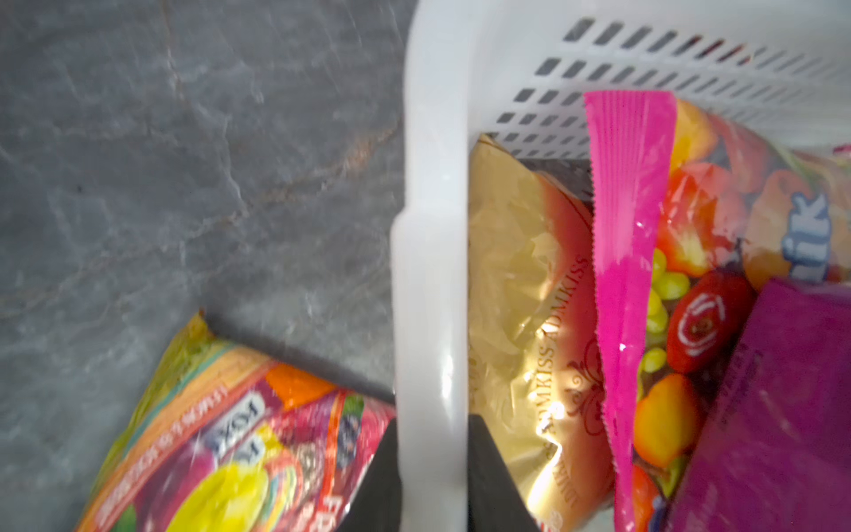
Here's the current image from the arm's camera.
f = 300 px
With the gripper as reference, the red-gold bag located at (520,299) sits to the right.
Aligning the fingers with the red-gold bag located at (520,299), as seen in the wrist camera, takes a vertical move of 24 mm up.
The red-gold bag located at (520,299) lies ahead of the gripper tips, along the gripper axis, by 34 mm.
